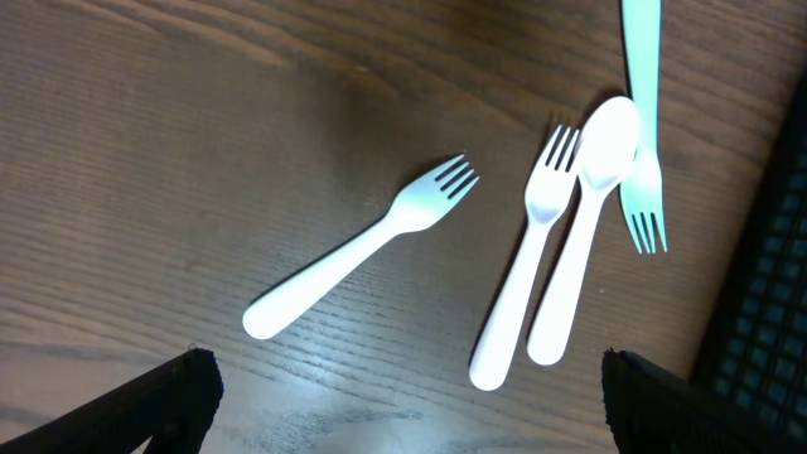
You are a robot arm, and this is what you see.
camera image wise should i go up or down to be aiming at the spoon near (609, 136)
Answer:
Up.
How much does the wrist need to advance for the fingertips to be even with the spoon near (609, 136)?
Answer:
6.3 inches.
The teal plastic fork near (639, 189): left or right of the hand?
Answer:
Right.
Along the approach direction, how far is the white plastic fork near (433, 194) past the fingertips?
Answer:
5.6 inches.
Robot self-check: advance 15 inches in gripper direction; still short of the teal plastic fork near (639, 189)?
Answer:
No.
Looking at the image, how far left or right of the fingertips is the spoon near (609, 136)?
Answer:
Right: 4.6 inches.
